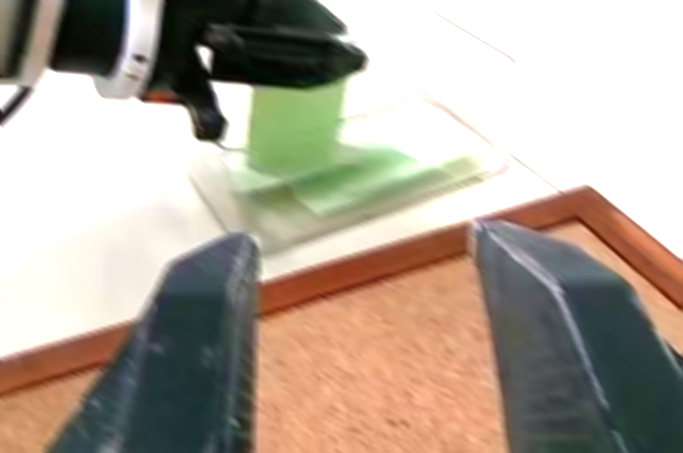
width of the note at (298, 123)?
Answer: 1.7 inches.
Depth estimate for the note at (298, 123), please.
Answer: 15.9 inches.
